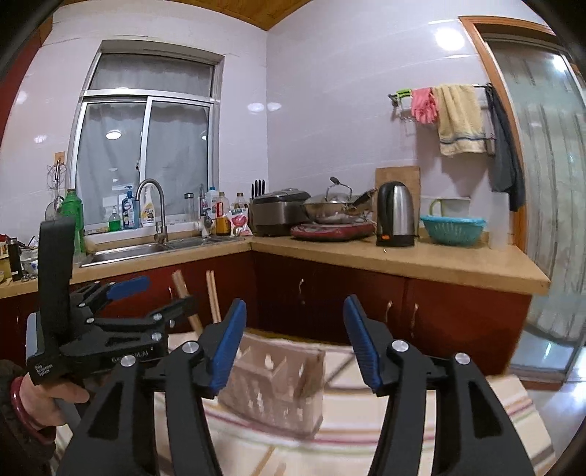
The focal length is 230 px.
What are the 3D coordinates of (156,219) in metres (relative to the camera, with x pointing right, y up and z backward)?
(-0.888, 0.179, -1.255)

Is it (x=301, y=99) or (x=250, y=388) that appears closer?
(x=250, y=388)

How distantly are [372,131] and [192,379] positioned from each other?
134.5 cm

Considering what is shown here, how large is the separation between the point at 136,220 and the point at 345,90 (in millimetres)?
1537

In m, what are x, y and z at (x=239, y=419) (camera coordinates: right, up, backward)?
(-0.093, -0.292, -0.292)

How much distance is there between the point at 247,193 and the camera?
1434 millimetres

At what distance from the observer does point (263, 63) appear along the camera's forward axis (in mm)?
1612

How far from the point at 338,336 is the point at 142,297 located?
75.3 cm

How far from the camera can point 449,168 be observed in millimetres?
843

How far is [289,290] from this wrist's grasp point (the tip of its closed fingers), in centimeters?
79.7

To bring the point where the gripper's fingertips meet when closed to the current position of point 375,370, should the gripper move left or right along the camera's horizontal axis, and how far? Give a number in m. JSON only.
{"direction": "right", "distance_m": 0.030}

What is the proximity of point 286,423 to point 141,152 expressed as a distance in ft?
5.357

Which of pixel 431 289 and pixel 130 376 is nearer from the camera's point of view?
pixel 130 376

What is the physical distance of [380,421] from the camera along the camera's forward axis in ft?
0.866

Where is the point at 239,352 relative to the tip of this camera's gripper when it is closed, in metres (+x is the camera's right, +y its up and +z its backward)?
(-0.091, -0.136, -0.204)

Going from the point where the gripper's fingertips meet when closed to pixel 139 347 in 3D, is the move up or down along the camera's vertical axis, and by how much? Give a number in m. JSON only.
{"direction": "down", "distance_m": 0.030}

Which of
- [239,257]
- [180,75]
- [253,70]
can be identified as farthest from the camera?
[253,70]

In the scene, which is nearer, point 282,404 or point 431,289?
point 282,404

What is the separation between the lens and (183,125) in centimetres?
142.7

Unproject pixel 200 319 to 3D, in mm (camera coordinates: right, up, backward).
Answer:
(-409, -315, -892)

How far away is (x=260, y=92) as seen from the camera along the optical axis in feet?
5.405

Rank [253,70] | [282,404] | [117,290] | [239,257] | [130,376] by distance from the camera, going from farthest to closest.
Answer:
[253,70] > [239,257] > [282,404] > [117,290] > [130,376]

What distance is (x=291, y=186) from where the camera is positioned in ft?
5.341

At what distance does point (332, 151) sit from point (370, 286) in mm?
998

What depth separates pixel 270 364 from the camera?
12.32 inches

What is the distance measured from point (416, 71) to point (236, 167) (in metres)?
1.402

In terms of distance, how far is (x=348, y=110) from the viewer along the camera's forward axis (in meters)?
1.177
